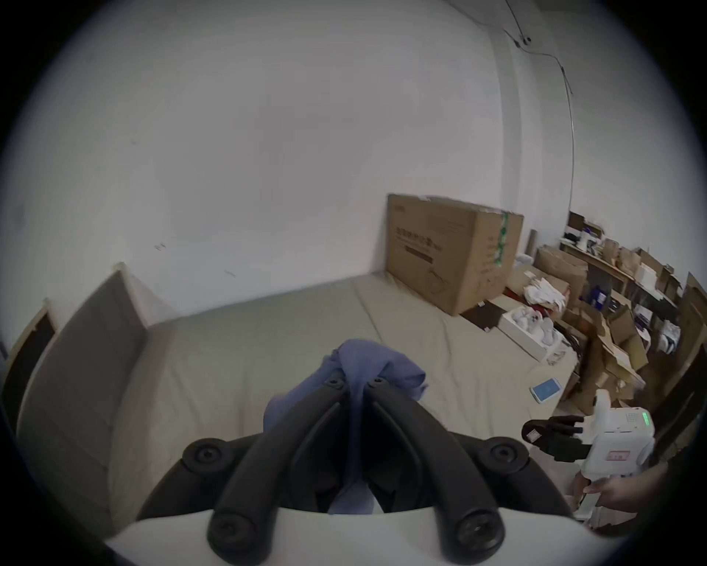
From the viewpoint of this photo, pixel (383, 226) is 1238 mm away.
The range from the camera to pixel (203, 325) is 819 mm.
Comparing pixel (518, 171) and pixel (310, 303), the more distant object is pixel (518, 171).
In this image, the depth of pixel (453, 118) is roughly 1092 mm.
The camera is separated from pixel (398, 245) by 1194 mm.
